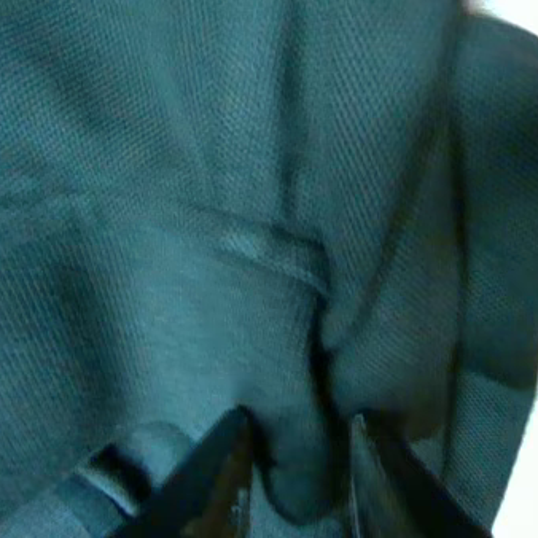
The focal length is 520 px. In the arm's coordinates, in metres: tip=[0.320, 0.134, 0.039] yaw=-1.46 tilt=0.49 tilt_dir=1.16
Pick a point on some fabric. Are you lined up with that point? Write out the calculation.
Fabric: at (202, 180)
Going straight down, the gripper lands at: (306, 429)
Offset right in the picture ~ -0.025 m
Offset up in the picture ~ 0.046 m
Picture right, in the arm's axes = (cos(yaw), sin(yaw)) = (cos(-1.46), sin(-1.46)) = (0.111, -0.994)
Picture up, in the arm's axes = (-sin(yaw), cos(yaw)) = (0.994, 0.111)
Move = offset right * picture right + offset up * picture up = -0.025 * (0.111, -0.994) + 0.046 * (0.994, 0.111) = (0.043, 0.030) m
Goal = tip + move = (0.320, 0.134) + (0.043, 0.030) = (0.363, 0.164) m
Distance to move = sqrt(0.043**2 + 0.030**2) = 0.052 m
Lined up (within 0.02 m)? 0.052 >= 0.02, so no
